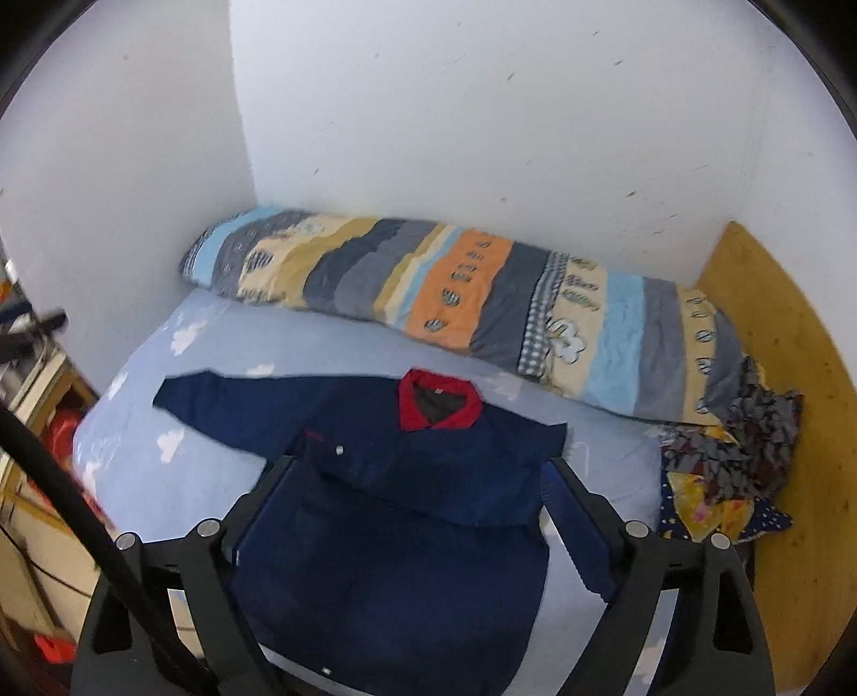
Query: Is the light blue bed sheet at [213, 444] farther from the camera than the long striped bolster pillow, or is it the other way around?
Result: the long striped bolster pillow
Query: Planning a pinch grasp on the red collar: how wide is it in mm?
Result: 177 mm
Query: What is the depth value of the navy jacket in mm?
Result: 549 mm
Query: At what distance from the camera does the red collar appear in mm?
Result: 703 mm
